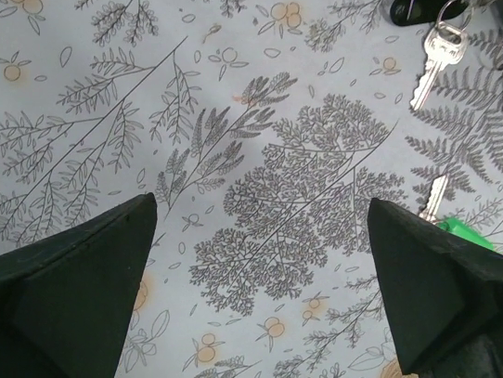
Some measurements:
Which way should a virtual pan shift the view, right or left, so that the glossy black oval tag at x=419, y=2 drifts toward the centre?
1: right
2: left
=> 1
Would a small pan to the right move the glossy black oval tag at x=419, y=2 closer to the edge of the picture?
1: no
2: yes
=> 1
